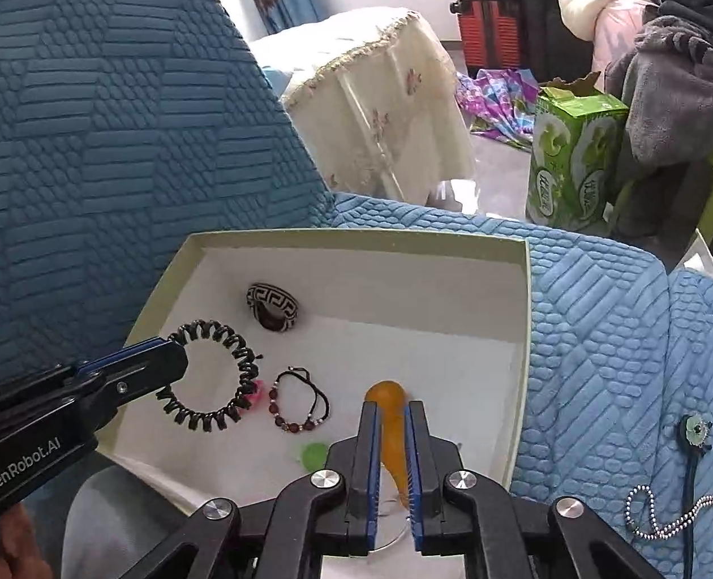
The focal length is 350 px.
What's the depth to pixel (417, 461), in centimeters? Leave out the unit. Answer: 7.8
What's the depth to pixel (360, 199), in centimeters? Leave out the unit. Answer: 37.7
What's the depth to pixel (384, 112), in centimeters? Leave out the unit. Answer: 50.5
